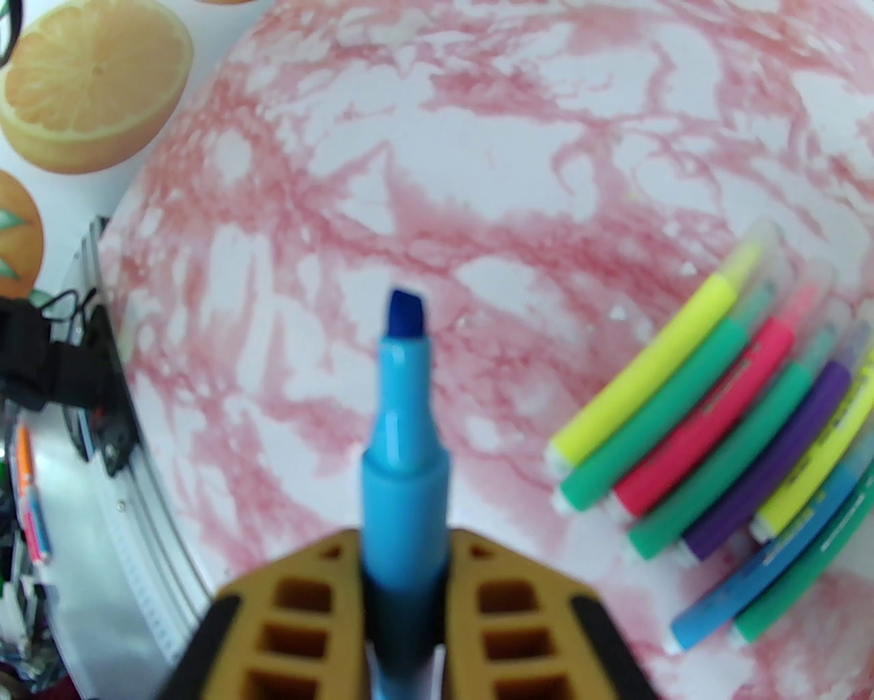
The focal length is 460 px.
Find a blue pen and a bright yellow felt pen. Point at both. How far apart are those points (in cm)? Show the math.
Blue pen: pixel (405, 463), depth ≈ 6.4 cm
Bright yellow felt pen: pixel (632, 387), depth ≈ 15.0 cm
Offset across the image ≈ 8.1 cm
Depth offset = 15.0 - 6.4 = 8.6 cm
Total distance = √(offset across the image² + depth offset²) = √(8.1² + 8.6²) = 11.8 cm
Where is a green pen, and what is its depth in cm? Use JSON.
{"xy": [590, 482], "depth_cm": 14.8}
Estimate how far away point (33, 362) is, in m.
0.273
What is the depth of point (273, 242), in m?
0.286
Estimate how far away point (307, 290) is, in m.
0.259
